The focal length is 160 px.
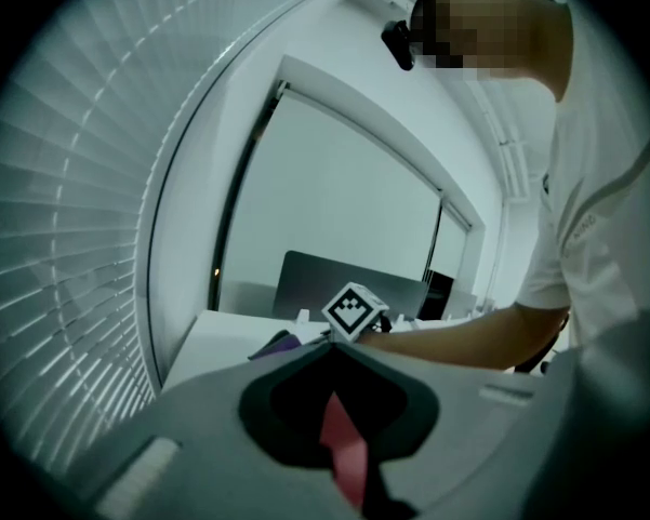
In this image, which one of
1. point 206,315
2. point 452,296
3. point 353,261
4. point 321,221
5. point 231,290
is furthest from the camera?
point 452,296

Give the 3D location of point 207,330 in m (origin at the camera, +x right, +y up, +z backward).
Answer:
(-0.319, -0.188, -0.364)

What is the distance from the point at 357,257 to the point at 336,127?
0.705 meters

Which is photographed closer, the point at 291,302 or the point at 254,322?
the point at 254,322

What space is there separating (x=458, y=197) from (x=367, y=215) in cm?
103.9

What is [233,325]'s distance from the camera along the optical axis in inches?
16.85

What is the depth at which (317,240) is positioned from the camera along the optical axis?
761 mm

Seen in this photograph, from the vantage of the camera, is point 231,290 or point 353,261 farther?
point 353,261

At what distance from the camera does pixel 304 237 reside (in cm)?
73.2

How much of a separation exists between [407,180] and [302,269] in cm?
94.2

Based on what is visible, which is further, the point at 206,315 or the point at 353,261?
the point at 353,261

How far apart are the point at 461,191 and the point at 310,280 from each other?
4.708 feet

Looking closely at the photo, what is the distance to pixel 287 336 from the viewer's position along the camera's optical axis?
0.297 metres

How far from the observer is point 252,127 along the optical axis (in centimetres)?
56.7

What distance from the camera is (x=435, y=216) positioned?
116.0 centimetres

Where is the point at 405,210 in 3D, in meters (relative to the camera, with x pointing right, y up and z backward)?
(0.523, 0.329, -0.988)

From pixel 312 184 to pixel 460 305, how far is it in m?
1.531

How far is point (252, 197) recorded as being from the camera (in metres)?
0.609

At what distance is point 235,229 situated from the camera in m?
0.600

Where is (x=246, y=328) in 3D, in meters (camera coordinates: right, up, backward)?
(-0.239, -0.205, -0.443)

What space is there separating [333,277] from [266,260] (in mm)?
298

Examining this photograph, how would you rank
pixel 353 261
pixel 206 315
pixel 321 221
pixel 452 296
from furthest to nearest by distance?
pixel 452 296 > pixel 353 261 > pixel 321 221 > pixel 206 315

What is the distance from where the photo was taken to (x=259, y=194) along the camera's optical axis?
61.8 centimetres
